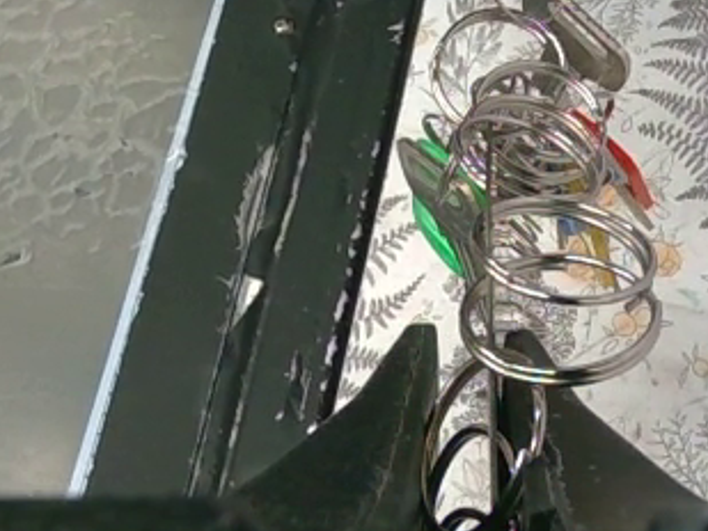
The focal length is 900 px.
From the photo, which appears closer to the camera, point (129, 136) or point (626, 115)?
point (626, 115)

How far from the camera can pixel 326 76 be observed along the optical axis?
20.97 inches

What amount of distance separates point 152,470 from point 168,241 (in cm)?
12.7

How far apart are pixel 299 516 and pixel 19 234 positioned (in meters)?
0.524

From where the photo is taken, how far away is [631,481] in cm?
8.3

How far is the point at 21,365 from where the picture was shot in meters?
0.532

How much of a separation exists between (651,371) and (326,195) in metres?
0.202

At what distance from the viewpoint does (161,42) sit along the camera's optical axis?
1.898 feet

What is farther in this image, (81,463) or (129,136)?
(129,136)

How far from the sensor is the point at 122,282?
528 millimetres

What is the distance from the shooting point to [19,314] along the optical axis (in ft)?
1.785

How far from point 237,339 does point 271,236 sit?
0.196 feet

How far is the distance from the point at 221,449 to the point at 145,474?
4.2 cm

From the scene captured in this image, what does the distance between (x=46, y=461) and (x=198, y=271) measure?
0.128 meters

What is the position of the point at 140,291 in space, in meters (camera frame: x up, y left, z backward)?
(-0.014, 0.117, -0.522)

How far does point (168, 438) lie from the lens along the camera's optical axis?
48.7cm

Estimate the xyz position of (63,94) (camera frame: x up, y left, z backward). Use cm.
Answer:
(10.8, 18.1, -59.0)

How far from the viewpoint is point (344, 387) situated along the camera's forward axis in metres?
0.467

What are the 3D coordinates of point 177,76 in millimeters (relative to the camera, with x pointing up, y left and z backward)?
(116, 107, -565)

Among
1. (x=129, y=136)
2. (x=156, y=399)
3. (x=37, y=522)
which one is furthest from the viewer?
(x=129, y=136)

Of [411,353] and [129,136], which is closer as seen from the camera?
[411,353]

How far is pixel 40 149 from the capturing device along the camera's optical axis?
0.580 m

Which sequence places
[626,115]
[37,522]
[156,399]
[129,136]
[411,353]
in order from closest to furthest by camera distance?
[37,522]
[411,353]
[626,115]
[156,399]
[129,136]
